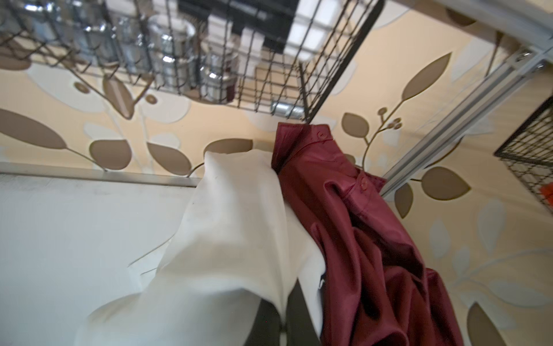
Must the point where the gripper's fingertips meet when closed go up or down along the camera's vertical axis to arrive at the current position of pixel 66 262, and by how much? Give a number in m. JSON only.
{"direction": "down", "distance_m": 0.083}

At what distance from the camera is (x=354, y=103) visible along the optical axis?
0.358m

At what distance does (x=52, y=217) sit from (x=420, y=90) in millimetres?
665

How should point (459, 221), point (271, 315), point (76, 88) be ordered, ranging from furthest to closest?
point (459, 221) > point (76, 88) > point (271, 315)

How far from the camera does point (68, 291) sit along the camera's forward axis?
280 millimetres

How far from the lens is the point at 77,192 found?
1.164 ft

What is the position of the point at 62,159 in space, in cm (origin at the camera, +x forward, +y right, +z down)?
(36.4, -40.9, -1.7)

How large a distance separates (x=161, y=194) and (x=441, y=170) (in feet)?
1.961

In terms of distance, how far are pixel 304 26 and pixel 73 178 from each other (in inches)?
19.34

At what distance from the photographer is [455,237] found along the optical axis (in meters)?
0.380

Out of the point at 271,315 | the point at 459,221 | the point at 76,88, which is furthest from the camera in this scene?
the point at 459,221

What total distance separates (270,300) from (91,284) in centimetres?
37.2

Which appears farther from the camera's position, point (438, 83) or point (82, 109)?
point (438, 83)

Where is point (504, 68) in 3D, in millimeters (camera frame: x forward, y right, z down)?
(319, 371, -156)

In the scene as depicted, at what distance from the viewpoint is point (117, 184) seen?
0.382m

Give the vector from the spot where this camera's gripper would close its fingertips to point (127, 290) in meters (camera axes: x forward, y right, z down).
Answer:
(0.203, -0.233, 0.124)

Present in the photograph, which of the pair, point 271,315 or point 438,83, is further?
point 438,83

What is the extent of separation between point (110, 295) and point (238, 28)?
0.385 meters

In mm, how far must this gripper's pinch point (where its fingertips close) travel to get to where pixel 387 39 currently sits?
330

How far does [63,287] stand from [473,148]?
28.19 inches

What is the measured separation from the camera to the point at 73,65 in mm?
257

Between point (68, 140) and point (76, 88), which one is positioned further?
point (68, 140)

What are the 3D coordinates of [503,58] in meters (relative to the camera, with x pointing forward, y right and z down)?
(0.315, 0.365, -0.169)

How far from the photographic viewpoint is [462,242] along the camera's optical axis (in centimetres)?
36.5

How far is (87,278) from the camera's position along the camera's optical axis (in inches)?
11.50

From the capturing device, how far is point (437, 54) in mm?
302

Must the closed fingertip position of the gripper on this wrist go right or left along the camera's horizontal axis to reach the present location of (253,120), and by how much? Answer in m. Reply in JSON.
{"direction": "left", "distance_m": 0.047}
